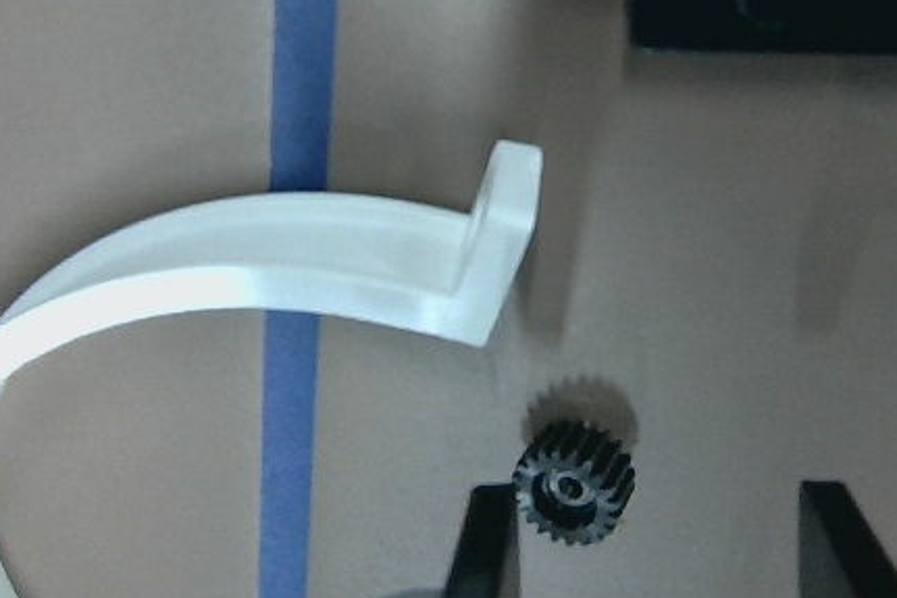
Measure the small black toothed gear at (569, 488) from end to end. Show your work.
Actual size: about 2.3 cm
Edge pixels: (547, 533), (599, 429)
Apparent size = sqrt((599 - 547)^2 + (533 - 429)^2) = 116 px
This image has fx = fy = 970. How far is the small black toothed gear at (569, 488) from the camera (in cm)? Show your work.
Distance = focal length * actual size / apparent size = 970 * 2.3 / 116 = 19.2 cm
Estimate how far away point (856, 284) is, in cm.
17.7
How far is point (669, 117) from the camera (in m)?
0.163
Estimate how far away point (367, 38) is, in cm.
15.7
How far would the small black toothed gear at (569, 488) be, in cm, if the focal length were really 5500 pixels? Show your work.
Distance = focal length * actual size / apparent size = 5500 * 2.3 / 116 = 109.1 cm
